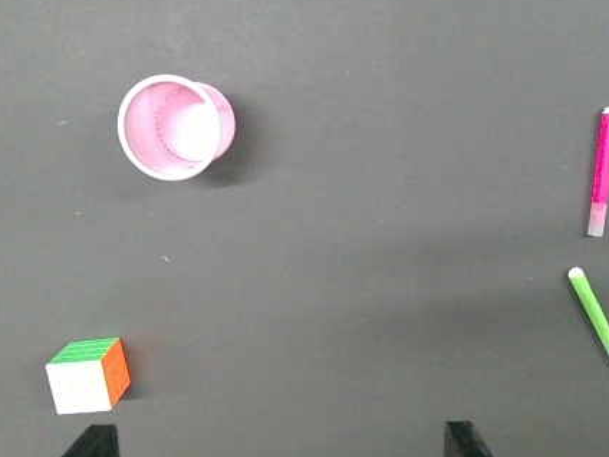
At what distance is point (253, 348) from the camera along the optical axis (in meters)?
0.636

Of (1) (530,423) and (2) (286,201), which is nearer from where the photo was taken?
(2) (286,201)

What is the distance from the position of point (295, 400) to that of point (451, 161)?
325mm

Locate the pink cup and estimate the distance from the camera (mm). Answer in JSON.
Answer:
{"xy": [174, 127], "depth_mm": 577}

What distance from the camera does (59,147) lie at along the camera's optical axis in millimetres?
595

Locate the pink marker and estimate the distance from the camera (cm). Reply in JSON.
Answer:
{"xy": [605, 171], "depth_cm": 56.3}

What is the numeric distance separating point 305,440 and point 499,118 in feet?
1.400

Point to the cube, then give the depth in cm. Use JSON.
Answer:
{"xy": [86, 375], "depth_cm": 59.3}

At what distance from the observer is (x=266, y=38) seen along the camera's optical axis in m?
0.560

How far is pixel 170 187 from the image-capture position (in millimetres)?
599

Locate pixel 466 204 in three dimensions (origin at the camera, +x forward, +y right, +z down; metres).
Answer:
(0.586, 0.171, -0.025)

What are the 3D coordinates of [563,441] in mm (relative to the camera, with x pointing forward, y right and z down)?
(643, 309, 255)

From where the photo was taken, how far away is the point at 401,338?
24.56 inches

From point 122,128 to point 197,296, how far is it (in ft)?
0.701

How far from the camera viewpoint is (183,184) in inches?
23.54

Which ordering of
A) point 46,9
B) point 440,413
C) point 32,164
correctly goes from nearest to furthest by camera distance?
point 46,9 → point 32,164 → point 440,413

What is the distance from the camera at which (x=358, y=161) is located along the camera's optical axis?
1.909 feet

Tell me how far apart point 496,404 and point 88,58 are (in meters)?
0.586

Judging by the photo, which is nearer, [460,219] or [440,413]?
[460,219]

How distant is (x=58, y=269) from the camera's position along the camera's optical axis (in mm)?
627
